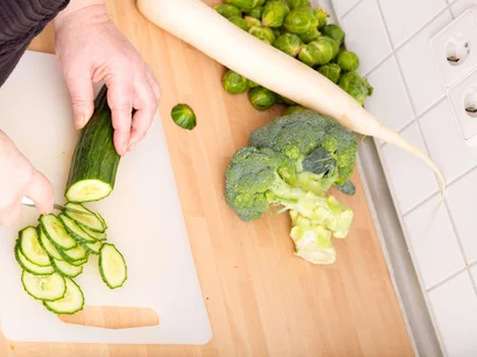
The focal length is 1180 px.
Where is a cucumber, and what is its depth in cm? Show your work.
Position in the image: (93, 156)
Endpoints: (85, 201), (106, 86)
Span in the image = √((106 - 85)² + (201 - 86)²) = 117 px
True span ≈ 11.8 cm
Depth = focal length · true span / span in the image = 1180 · 11.8 / 117 = 119.0 cm
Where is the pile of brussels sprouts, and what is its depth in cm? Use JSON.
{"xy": [287, 34], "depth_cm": 144.0}
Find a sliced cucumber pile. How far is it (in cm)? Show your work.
Position in the image: (67, 257)
Endpoints: (23, 287), (106, 229)
Span in the image = √((106 - 23)² + (287 - 229)²) = 101 px
True span ≈ 9.9 cm
Depth = focal length · true span / span in the image = 1180 · 9.9 / 101 = 115.7 cm
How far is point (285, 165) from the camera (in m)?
1.33
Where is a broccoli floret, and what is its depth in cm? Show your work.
Position in the image: (273, 189)
Endpoints: (228, 168), (350, 223)
Span in the image = √((350 - 228)² + (223 - 168)²) = 134 px
True span ≈ 14.9 cm
Depth = focal length · true span / span in the image = 1180 · 14.9 / 134 = 131.2 cm
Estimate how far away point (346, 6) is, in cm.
151.7
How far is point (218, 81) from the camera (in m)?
1.40
